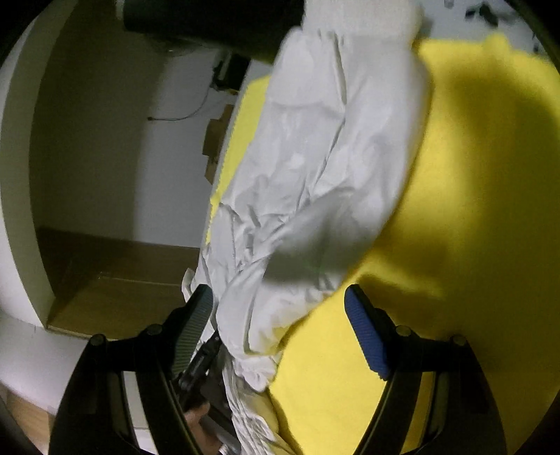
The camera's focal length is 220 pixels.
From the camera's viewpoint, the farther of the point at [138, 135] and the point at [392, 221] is the point at [138, 135].
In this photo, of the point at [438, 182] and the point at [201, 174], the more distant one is the point at [201, 174].
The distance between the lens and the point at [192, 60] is one hundred seventeen centimetres.
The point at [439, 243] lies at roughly ten centimetres from the camera.
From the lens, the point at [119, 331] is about eighty-nine centimetres away.
